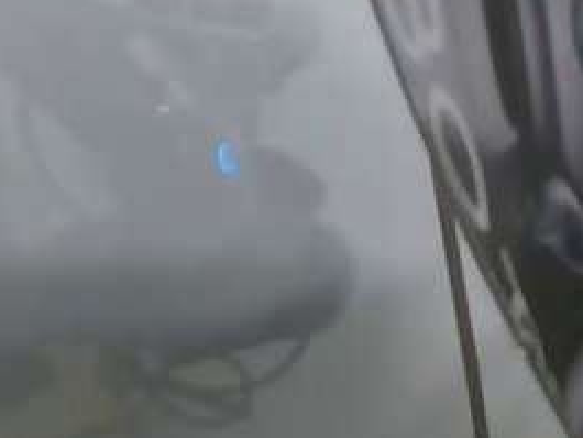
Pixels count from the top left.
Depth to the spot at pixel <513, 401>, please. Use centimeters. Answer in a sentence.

From the viewpoint of this photo, the spot at pixel <513, 401> is 52.9 cm away.

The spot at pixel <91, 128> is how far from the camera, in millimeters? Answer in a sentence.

The spot at pixel <91, 128> sits 284 mm from the camera.

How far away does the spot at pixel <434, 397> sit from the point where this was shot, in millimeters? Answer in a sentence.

The depth of the spot at pixel <434, 397> is 452 mm.

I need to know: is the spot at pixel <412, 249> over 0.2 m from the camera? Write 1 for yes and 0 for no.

1

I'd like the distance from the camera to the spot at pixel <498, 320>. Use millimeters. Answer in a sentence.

From the viewpoint of this photo, the spot at pixel <498, 320> is 525 mm away.

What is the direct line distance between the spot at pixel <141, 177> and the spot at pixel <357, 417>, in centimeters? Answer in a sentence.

Measured in 3D, the distance from the spot at pixel <141, 177> to the spot at pixel <357, 417> is 12.7 cm.

